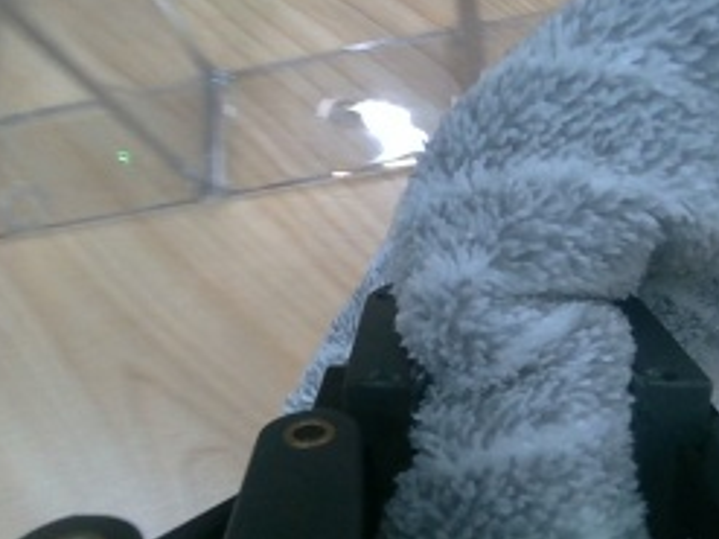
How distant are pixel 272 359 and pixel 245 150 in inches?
2.55

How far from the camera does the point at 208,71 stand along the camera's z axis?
0.683ft

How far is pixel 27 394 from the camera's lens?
0.600ft

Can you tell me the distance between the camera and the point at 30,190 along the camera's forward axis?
20.9 cm

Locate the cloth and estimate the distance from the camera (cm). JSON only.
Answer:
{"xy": [702, 135], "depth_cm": 7.4}

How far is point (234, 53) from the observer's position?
208 millimetres

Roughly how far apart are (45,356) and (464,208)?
14.7 centimetres

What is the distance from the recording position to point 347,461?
2.64 inches

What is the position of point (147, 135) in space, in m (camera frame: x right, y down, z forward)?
(-0.064, -0.041, 0.205)

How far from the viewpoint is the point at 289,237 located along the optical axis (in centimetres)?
17.9

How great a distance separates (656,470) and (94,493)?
144 millimetres

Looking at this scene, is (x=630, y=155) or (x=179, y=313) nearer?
(x=630, y=155)

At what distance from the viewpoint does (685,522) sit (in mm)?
70

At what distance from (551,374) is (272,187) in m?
0.13

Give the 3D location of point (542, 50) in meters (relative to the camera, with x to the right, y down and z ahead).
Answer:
(0.025, -0.030, 0.085)

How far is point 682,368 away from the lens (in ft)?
0.24

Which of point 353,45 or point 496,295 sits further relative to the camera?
point 353,45

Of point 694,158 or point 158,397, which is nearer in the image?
point 694,158
